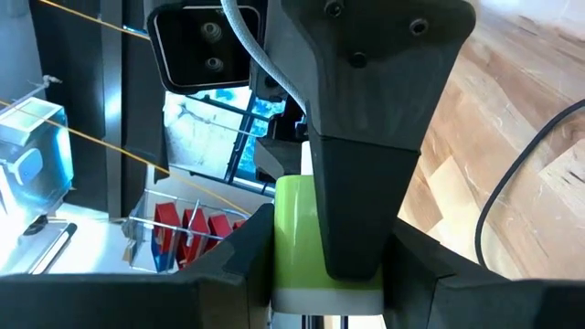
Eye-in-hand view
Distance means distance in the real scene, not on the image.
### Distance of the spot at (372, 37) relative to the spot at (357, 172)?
0.1 ft

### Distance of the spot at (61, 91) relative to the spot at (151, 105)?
3.2 ft

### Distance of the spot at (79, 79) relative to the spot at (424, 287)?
13.3 ft

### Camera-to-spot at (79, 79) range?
10.5 ft

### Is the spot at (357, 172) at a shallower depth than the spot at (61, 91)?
Yes

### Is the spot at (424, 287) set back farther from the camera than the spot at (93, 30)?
No

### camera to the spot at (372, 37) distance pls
0.2 ft

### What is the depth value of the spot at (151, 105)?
10.9 ft

